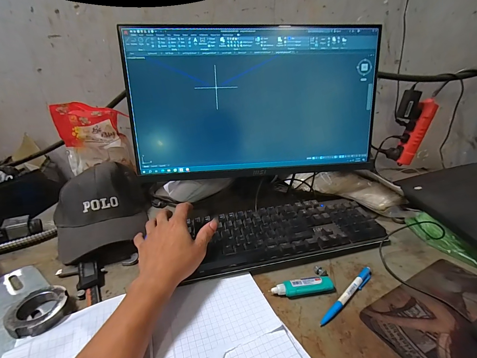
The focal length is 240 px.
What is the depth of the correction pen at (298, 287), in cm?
35.4
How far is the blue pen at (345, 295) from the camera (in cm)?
34.8
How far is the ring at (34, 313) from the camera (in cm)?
31.8
